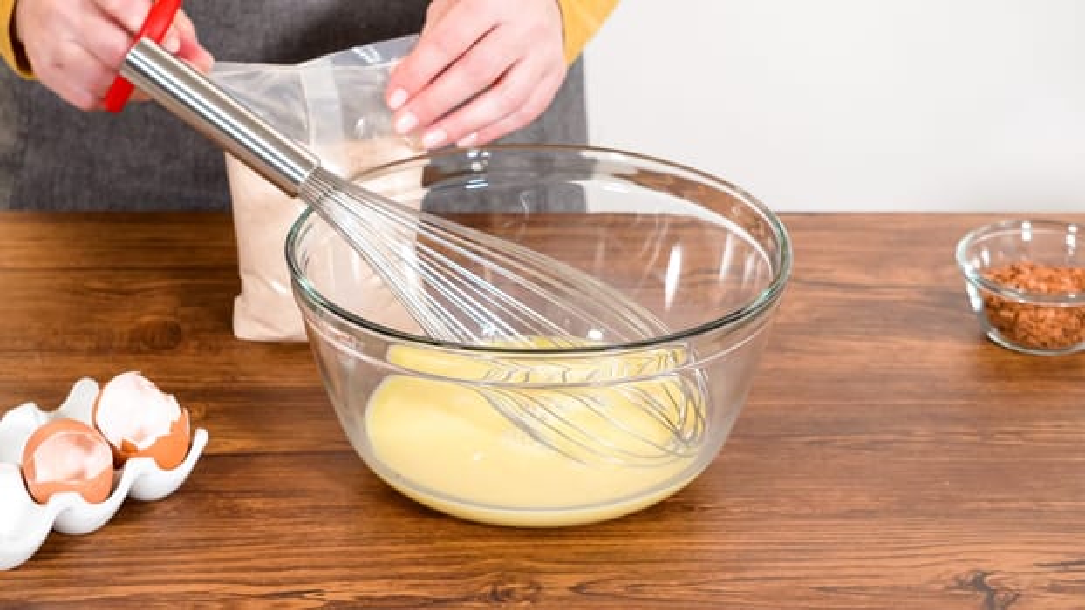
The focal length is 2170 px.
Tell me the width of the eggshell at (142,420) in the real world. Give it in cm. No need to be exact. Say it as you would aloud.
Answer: five centimetres
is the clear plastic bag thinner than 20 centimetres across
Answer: yes
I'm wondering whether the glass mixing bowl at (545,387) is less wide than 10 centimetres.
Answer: no
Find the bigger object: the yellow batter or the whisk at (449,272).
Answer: the whisk
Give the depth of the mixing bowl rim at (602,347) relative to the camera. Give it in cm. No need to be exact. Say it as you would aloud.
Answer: ninety-four centimetres
